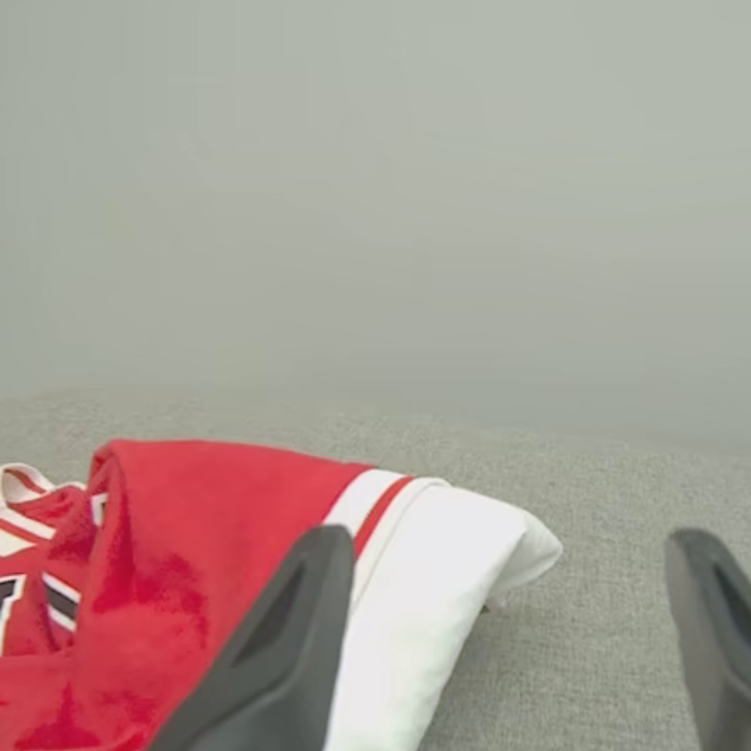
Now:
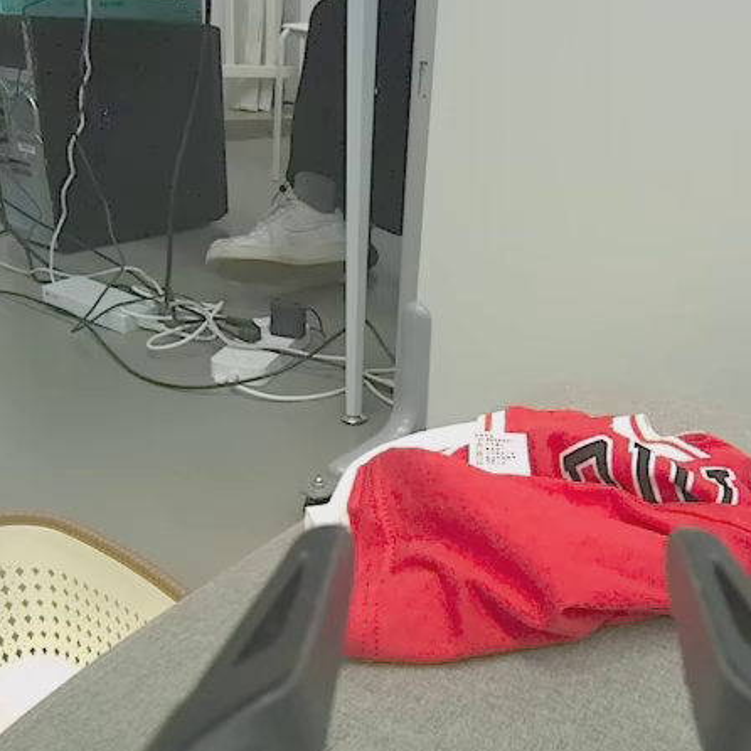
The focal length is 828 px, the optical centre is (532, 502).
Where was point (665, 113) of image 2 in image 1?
[109, 21]
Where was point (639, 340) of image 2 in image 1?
[165, 313]
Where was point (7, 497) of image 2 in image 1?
out of view
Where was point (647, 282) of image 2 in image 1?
[153, 240]
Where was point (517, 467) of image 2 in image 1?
out of view
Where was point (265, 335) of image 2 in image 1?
out of view
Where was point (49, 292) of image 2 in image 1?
out of view
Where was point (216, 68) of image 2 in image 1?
out of view
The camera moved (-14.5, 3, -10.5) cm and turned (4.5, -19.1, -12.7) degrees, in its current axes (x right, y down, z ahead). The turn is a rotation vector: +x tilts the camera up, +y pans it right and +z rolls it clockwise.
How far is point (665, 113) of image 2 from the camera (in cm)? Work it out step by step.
Same point in image 1: (109, 21)
Lens distortion: too large to triangulate
Estimated depth: about 77.9 cm
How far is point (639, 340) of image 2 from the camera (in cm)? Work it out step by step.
Same point in image 1: (165, 313)
Lens distortion: small
With the camera's turn undone = (165, 313) rotated by (-4.5, 19.1, 12.7) degrees = (502, 352)
Parallax in x = 502 - 639 = -137 px
Pixels from centre = 502 - 532 = -30 px
Depth = (focal length * move right - pixels from centre * move ahead) / parallax = (828 * (-14.5) - (-30) * (-10.5)) / (-137) = (-12006 - 315) / (-137) = -12321 / (-137) = 89.9 cm
